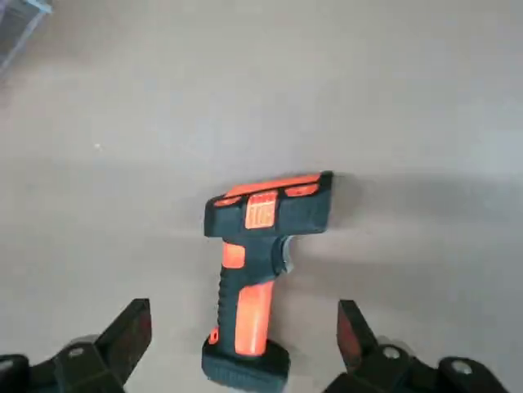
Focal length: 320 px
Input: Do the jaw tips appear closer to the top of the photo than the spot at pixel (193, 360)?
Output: yes
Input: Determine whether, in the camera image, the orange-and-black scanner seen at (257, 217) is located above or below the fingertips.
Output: above
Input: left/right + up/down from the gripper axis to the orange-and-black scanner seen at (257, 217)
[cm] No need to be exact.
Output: 0 right, then 3 up
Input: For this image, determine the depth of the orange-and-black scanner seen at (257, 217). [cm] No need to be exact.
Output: 22
